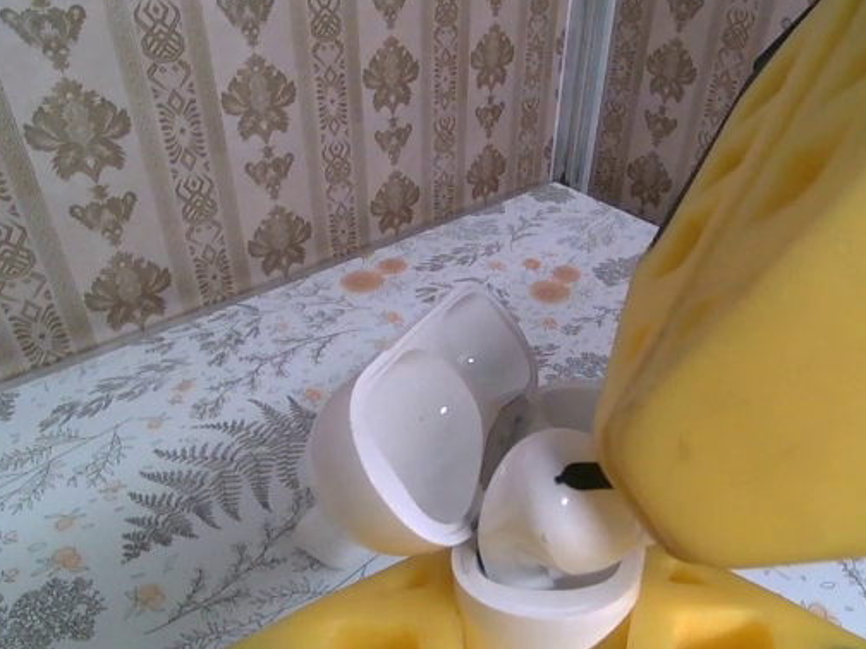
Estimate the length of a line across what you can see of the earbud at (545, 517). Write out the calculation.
Actual span ≈ 1.4 cm
Endpoints: (509, 452), (577, 575)
Apparent span = √((577 - 509)² + (575 - 452)²) = 141 px
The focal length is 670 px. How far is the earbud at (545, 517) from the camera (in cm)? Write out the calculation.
Distance from the camera = focal length · actual span / apparent span = 670 · 1.4 / 141 = 6.7 cm
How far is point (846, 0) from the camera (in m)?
0.071
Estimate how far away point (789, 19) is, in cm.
67.6
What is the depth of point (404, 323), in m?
0.596
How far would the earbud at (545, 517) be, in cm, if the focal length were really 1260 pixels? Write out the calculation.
Distance from the camera = focal length · actual span / apparent span = 1260 · 1.4 / 141 = 12.5 cm
